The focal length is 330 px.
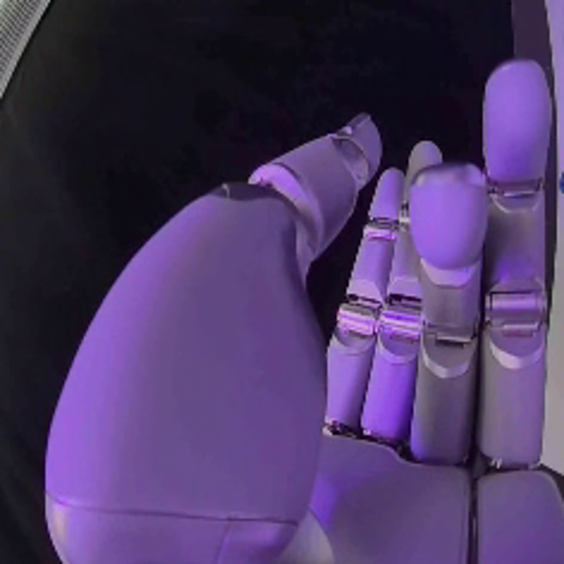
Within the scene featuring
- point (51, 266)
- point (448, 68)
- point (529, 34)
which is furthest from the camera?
point (51, 266)

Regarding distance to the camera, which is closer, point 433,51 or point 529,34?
point 529,34

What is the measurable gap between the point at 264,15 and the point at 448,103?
0.471m

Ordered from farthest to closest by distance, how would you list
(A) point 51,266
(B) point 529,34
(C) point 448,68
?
(A) point 51,266
(C) point 448,68
(B) point 529,34

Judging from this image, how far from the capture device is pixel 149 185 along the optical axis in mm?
698

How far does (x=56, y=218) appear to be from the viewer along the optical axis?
29.53 inches

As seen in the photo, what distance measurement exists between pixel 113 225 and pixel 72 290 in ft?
0.552

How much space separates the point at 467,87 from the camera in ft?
1.888

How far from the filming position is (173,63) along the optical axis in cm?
73.5

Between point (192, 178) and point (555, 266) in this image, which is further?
point (192, 178)

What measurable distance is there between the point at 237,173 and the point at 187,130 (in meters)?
0.164

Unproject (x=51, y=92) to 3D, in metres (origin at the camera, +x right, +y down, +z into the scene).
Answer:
(-0.755, -0.472, 0.835)

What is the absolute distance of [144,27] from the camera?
0.779 metres

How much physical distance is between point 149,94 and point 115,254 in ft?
1.097

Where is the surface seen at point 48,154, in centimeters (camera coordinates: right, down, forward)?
(-68.9, -28.5, 79.3)

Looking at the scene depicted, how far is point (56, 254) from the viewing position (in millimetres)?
735

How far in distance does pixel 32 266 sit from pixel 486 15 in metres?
1.276

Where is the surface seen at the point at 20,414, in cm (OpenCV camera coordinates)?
(-70.7, 30.1, 70.4)

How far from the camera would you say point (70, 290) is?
2.329ft

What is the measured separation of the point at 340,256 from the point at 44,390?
762mm

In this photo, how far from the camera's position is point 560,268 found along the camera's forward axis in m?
0.193

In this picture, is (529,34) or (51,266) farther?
(51,266)

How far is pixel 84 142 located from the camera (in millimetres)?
764
